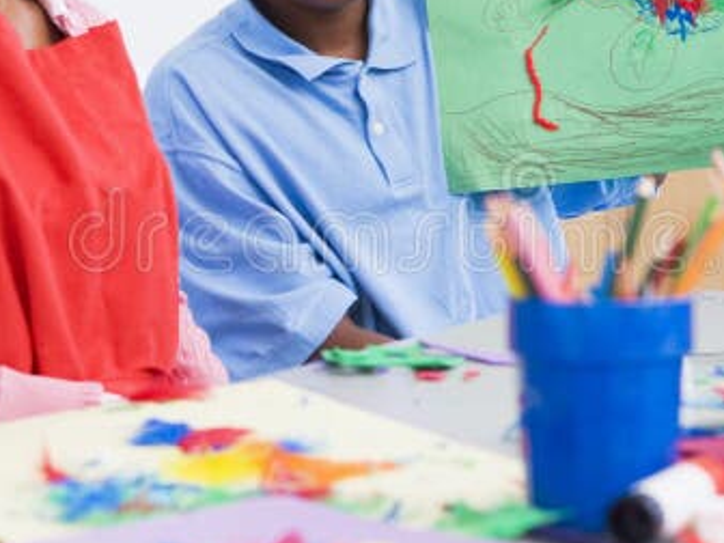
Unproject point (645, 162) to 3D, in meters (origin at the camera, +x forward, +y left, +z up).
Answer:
(1.77, -0.27, 0.10)

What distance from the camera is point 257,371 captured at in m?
1.95

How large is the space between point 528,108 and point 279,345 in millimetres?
368

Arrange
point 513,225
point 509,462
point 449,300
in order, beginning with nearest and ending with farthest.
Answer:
point 513,225, point 509,462, point 449,300

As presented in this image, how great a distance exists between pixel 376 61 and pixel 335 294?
33 centimetres

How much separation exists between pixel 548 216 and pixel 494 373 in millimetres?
685

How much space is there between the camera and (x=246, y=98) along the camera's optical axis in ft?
6.76

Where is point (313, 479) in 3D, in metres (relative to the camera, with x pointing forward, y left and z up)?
(1.01, 0.03, -0.11)

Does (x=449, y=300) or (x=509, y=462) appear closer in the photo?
(x=509, y=462)

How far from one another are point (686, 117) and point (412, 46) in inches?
19.2

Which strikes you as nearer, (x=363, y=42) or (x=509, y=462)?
(x=509, y=462)

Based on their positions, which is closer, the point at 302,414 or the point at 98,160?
the point at 302,414

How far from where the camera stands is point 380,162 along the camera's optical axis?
2.06m

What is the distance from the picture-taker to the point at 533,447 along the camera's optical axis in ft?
2.98

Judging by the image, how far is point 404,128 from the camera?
6.89 feet

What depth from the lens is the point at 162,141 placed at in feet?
6.72

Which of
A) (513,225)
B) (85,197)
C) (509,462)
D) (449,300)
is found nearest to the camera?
(513,225)

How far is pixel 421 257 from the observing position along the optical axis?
2051 millimetres

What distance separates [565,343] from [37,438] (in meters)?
0.39

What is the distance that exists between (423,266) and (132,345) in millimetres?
479

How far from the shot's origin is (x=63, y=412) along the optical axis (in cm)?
123

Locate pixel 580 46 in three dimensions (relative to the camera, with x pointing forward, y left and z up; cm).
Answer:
(179, -21, 22)

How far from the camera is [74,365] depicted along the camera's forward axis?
5.15 ft
